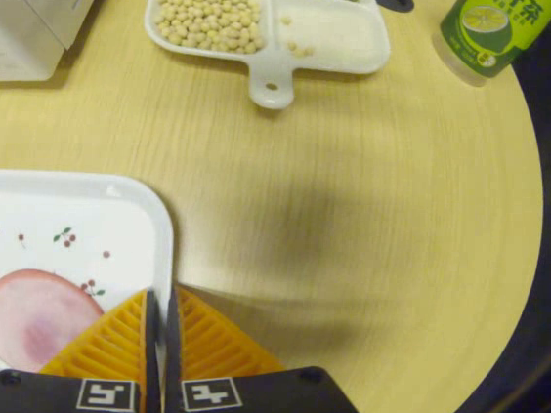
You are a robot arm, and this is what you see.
In camera coordinates, pixel (1, 248) has a depth of 12.4 cm.
The camera sees pixel (283, 213) at a depth of 16.1 cm.
From where the picture was taken, pixel (182, 25) is about 15.3 cm away.
Looking through the camera, pixel (228, 200) is about 15.6 cm away.
From where the picture was taken, pixel (136, 74) is about 15.7 cm away.
The estimated distance from pixel (316, 364) to pixel (10, 185) is 20.8 cm.
